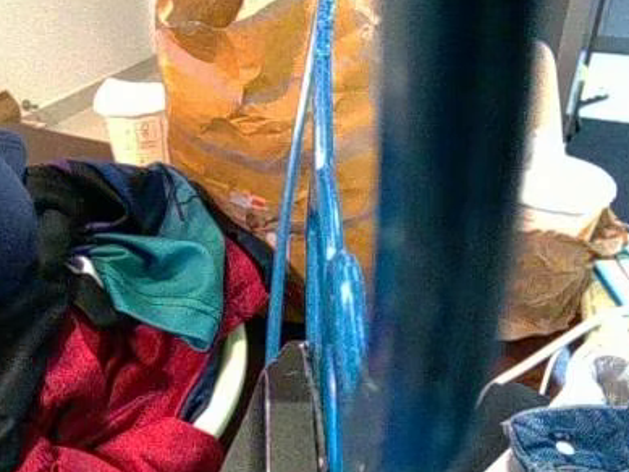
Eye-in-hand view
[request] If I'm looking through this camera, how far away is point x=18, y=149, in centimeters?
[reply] Approximately 35.4 centimeters
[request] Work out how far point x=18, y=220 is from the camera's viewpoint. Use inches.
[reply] Approximately 11.6 inches
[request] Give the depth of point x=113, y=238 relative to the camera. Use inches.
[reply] Approximately 15.0 inches
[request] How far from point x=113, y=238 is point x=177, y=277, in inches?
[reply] Approximately 1.7 inches
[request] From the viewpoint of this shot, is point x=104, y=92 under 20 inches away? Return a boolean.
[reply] False
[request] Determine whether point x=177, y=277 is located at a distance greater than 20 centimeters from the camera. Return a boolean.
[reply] True
